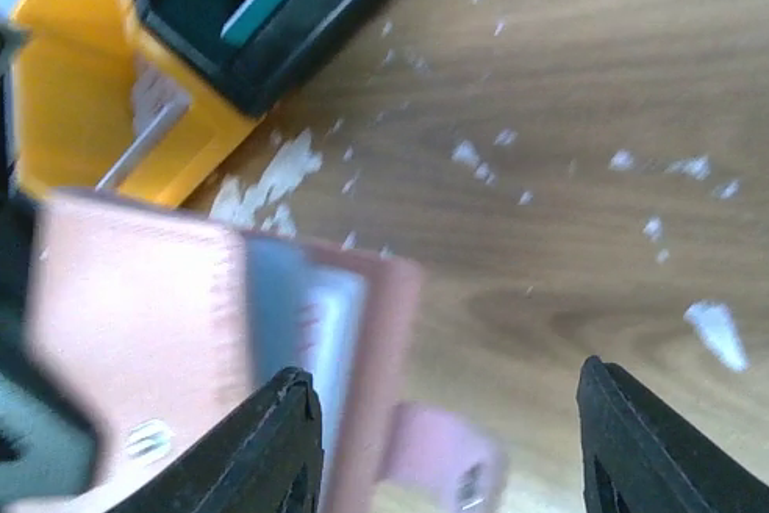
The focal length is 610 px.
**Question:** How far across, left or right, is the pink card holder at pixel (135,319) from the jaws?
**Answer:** Estimate: 0.066 m left.

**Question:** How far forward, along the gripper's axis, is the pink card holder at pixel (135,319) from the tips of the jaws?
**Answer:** 0.031 m ahead.

